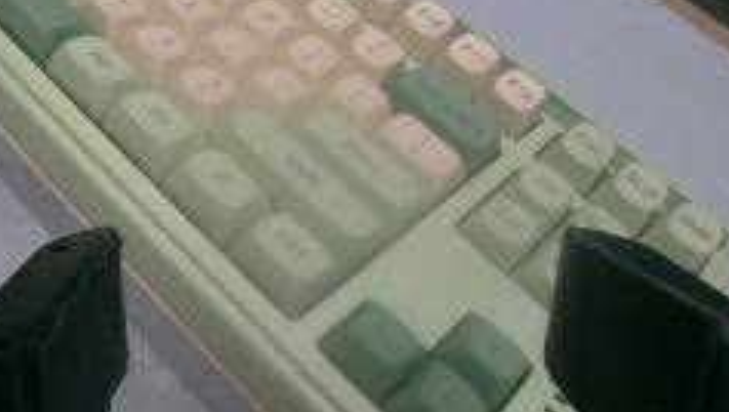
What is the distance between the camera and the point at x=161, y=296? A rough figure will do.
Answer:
Maybe 0.16 m.
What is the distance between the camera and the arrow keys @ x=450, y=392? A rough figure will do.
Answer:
Maybe 0.14 m.
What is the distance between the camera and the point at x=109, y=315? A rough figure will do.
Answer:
Maybe 0.09 m.
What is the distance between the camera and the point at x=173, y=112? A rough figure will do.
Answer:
Maybe 0.17 m.
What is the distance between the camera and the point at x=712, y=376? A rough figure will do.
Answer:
Maybe 0.08 m.
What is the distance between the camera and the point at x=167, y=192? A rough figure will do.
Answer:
Maybe 0.16 m.
